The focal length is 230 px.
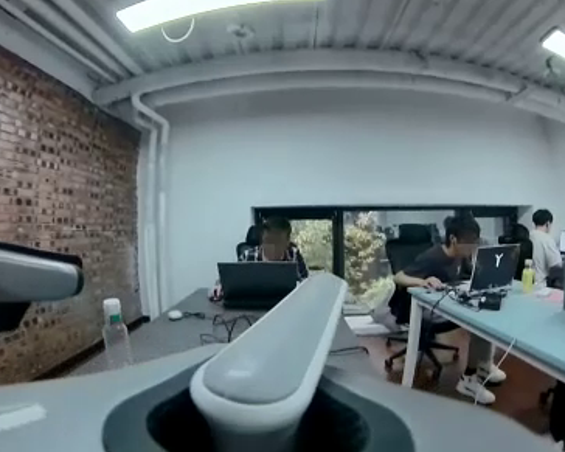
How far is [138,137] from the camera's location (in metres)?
2.41

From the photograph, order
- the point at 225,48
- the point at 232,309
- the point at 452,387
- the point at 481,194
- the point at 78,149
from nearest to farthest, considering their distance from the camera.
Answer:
the point at 232,309 → the point at 452,387 → the point at 78,149 → the point at 225,48 → the point at 481,194

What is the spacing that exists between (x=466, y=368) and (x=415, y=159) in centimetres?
198.4

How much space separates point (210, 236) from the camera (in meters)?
2.36

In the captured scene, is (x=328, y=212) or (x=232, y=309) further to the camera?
(x=328, y=212)

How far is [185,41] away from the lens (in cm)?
177.0

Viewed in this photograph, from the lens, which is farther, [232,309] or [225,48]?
[225,48]

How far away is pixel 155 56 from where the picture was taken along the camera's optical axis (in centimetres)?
189.6

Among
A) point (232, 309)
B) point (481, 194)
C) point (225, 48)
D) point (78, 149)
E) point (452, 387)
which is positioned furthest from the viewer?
point (481, 194)

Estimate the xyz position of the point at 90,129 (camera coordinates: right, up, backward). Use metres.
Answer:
(-1.706, 0.888, -1.646)

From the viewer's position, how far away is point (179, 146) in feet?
7.84

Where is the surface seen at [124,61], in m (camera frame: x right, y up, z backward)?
(-1.251, 1.357, -1.444)

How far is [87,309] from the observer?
1.57 meters

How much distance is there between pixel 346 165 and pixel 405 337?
1.74m

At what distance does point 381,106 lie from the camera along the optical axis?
230.6 centimetres

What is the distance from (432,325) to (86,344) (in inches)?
108.18

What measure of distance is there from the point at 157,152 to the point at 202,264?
128.2 centimetres

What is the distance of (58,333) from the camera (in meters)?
1.22

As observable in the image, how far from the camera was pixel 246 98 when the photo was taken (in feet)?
7.78

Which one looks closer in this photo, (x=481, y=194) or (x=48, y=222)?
(x=48, y=222)

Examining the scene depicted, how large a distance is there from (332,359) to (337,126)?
2.27 m

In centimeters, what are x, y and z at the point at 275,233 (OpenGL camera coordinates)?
(-4.0, -4.5, -134.8)

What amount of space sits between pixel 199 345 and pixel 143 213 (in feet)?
7.33
